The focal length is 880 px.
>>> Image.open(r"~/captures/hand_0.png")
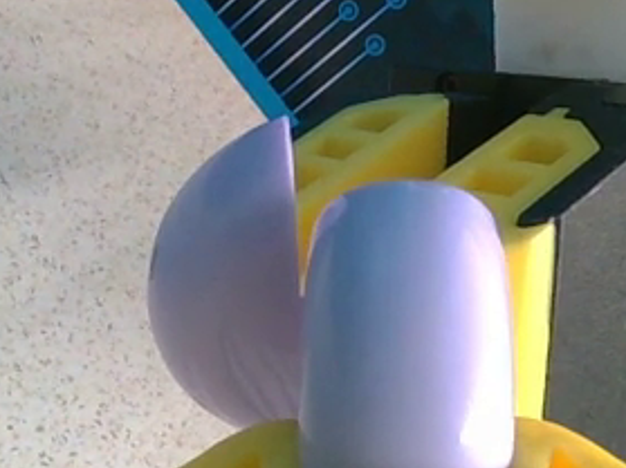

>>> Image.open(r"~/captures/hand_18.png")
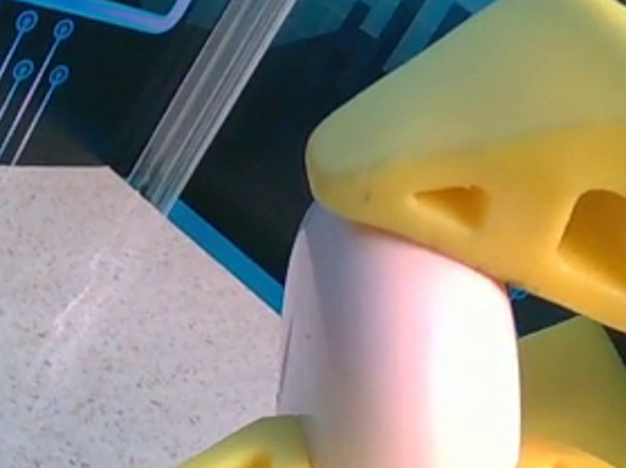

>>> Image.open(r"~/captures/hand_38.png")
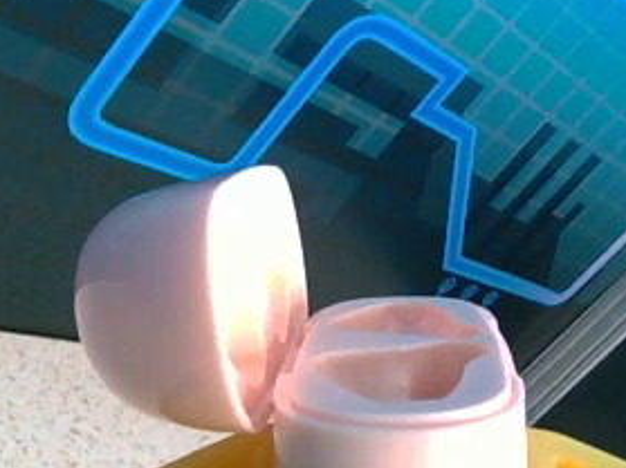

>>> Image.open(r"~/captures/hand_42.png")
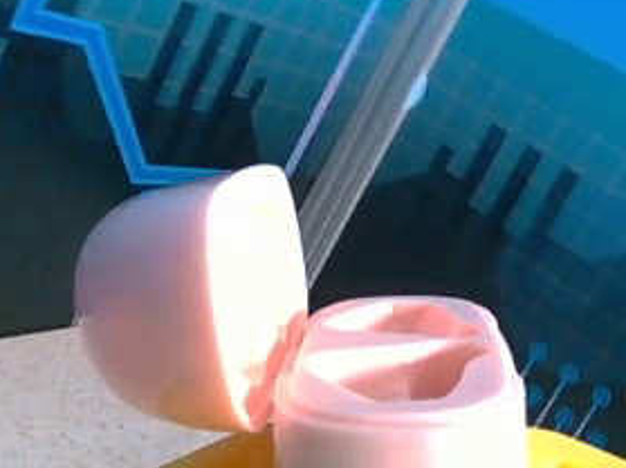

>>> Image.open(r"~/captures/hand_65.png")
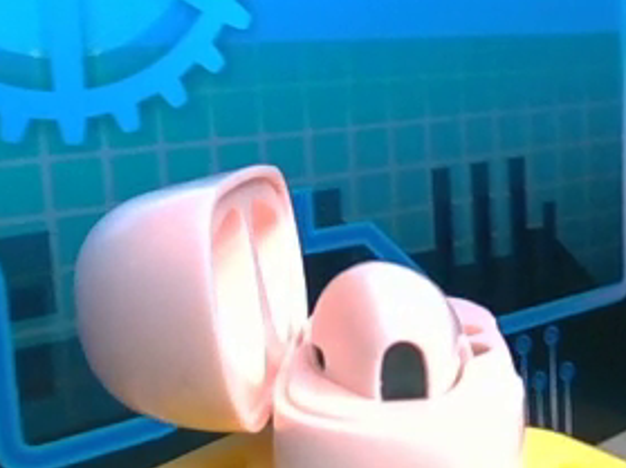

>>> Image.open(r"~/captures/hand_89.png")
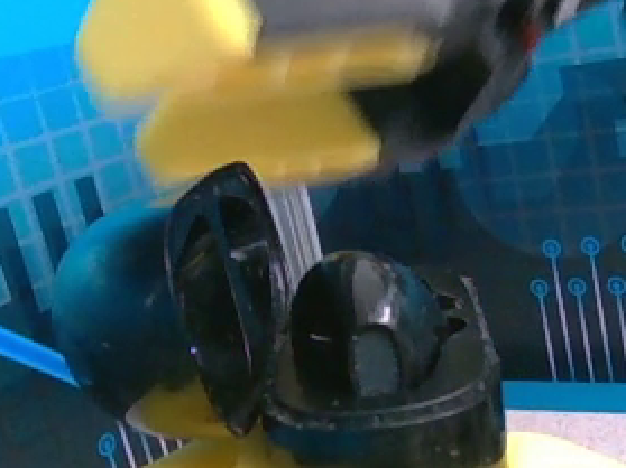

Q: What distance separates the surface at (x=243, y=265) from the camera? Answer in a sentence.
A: From where the picture was taken, the surface at (x=243, y=265) is about 0.082 meters away.
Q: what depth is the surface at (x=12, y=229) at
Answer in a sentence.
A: The range from the camera to the surface at (x=12, y=229) is 0.667 meters.
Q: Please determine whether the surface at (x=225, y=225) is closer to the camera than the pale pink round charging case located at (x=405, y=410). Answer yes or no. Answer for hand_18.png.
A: no
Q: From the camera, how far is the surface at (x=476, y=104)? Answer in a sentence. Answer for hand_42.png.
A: From the lens, the surface at (x=476, y=104) is about 0.881 meters away.
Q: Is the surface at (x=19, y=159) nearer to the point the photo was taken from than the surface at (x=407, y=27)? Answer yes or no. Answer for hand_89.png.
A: no
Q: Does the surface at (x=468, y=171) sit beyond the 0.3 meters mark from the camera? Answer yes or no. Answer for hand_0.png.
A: no
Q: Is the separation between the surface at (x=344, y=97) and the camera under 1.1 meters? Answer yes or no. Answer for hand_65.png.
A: yes
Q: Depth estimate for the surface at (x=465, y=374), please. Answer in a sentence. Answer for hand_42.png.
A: In camera coordinates, the surface at (x=465, y=374) has a depth of 0.072 meters.
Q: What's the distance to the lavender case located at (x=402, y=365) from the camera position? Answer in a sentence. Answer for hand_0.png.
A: Along the camera's viewing axis, the lavender case located at (x=402, y=365) is 0.076 meters out.
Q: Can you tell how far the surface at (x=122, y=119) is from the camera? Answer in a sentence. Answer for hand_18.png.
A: From the lens, the surface at (x=122, y=119) is about 0.798 meters away.
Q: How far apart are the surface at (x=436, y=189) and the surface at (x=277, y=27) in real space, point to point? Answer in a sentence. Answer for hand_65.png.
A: The straight-line distance between the surface at (x=436, y=189) and the surface at (x=277, y=27) is 0.192 meters.
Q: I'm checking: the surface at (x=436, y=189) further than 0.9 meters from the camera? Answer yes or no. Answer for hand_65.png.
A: no
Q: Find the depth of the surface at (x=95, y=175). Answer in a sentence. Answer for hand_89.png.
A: Seen from the camera, the surface at (x=95, y=175) lies at a depth of 0.735 meters.
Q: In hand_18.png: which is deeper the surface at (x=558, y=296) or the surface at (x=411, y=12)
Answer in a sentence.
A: Given the surface at (x=558, y=296) and the surface at (x=411, y=12), the farther one from the lens is the surface at (x=411, y=12).
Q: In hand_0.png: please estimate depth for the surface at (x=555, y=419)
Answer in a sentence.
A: The distance from the camera to the surface at (x=555, y=419) is 0.125 meters.
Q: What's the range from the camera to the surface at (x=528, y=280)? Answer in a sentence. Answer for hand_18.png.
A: The surface at (x=528, y=280) lies at roughly 0.082 meters from the camera.
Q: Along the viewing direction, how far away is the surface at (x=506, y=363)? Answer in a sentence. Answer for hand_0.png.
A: In camera coordinates, the surface at (x=506, y=363) has a depth of 0.080 meters.
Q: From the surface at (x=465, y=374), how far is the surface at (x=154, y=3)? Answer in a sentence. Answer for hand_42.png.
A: The straight-line distance between the surface at (x=465, y=374) and the surface at (x=154, y=3) is 0.596 meters.
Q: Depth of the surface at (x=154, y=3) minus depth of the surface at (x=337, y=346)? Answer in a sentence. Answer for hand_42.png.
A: The surface at (x=154, y=3) is farther from the camera than the surface at (x=337, y=346) by 0.550 meters.
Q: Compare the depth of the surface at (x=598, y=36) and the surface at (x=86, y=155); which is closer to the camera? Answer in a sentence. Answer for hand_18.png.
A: Between the surface at (x=598, y=36) and the surface at (x=86, y=155), the one that comes first in depth is the surface at (x=598, y=36).
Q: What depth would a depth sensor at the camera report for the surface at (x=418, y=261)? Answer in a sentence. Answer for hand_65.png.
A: The camera's distance to the surface at (x=418, y=261) comes out to 0.710 meters.
